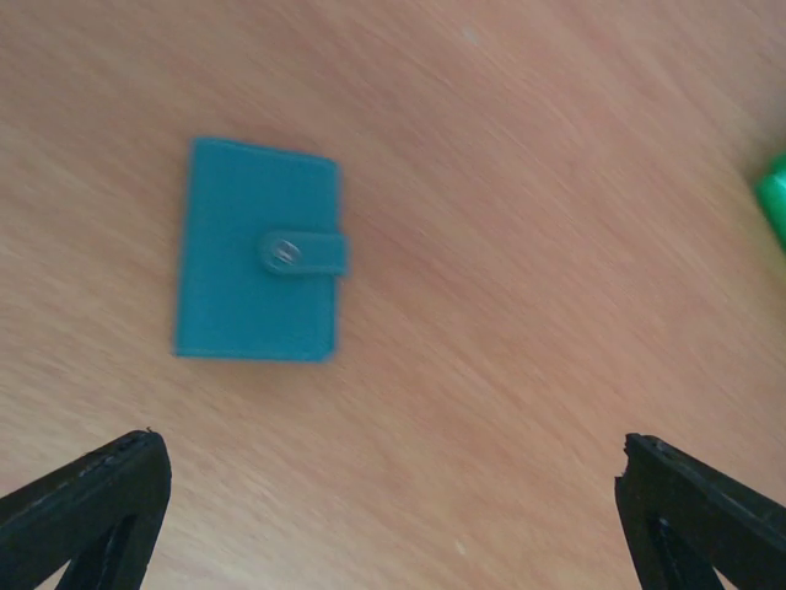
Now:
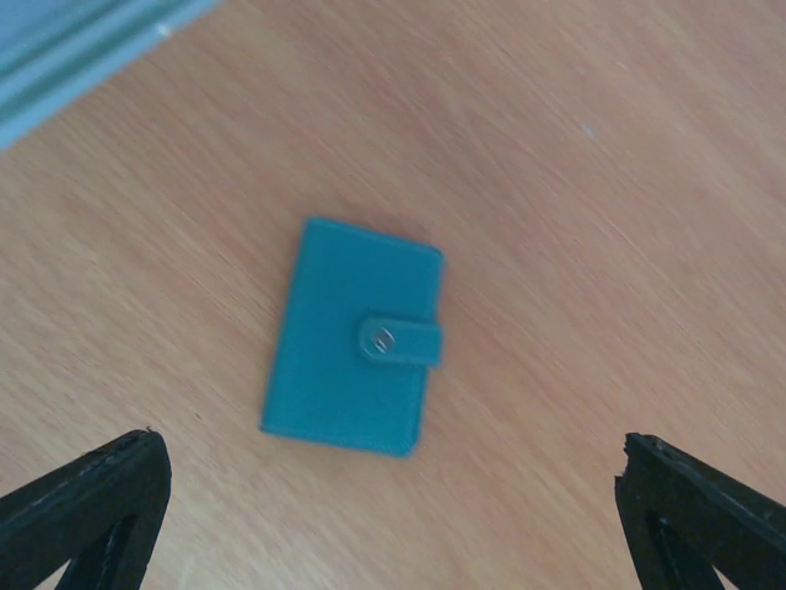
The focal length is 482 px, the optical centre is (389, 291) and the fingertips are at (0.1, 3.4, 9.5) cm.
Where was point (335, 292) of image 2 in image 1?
[232, 210]
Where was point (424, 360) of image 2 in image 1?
[331, 269]
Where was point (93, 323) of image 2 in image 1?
out of view
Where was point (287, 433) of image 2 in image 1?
[203, 354]
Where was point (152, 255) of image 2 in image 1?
[26, 193]
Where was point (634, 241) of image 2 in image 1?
[522, 142]
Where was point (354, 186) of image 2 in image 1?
[239, 104]
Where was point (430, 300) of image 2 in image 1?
[330, 210]
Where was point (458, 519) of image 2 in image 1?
[384, 416]
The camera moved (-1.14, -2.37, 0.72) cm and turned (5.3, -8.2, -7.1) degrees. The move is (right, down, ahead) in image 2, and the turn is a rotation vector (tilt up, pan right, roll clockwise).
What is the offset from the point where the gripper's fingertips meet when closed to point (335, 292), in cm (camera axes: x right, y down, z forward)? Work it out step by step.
Match in image 1: (232, 210)
Lens distortion: small
With the camera's turn undone = (232, 210) rotated by (-5.3, 8.2, 7.1) degrees = (315, 243)
Shift in y = 243 - 292 = -49 px
Pixels from centre = 243 - 291 = -48 px
Depth = (focal length * move down - pixels from centre * move ahead) / shift = (482 * (-2.37) - (-48) * 0.72) / (-49) = (-1142.34 - (-34.56)) / (-49) = -1107.78 / (-49) = 22.6 cm
Right of the camera = (x - centre x) * depth / focal length = (335 - 389) * 22.6 / 482 = -2.5 cm
Down from the camera = (y - centre y) * depth / focal length = (292 - 291) * 22.6 / 482 = 0.0 cm
From the fingertips = (right, down, depth) - fingertips = (-2.5, 0.0, 22.6) - (0.1, 3.4, 9.5) = (-2.6, -3.4, 13.1) cm
Between the fingers? no
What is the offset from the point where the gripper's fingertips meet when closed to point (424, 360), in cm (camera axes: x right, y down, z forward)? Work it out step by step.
Match in image 1: (331, 269)
Lens distortion: small
With the camera's turn undone = (331, 269) rotated by (-5.3, 8.2, 7.1) degrees = (401, 311)
Shift in y = 311 - 360 = -49 px
Pixels from centre = 311 - 291 = 20 px
Depth = (focal length * move down - pixels from centre * move ahead) / shift = (482 * (-2.37) - 20 * 0.72) / (-49) = (-1142.34 - 14.4) / (-49) = -1156.74 / (-49) = 23.6 cm
Right of the camera = (x - centre x) * depth / focal length = (424 - 389) * 23.6 / 482 = 1.7 cm
Down from the camera = (y - centre y) * depth / focal length = (360 - 291) * 23.6 / 482 = 3.4 cm
From the fingertips = (right, down, depth) - fingertips = (1.7, 3.4, 23.6) - (0.1, 3.4, 9.5) = (1.6, 0.0, 14.1) cm
Between the fingers? no
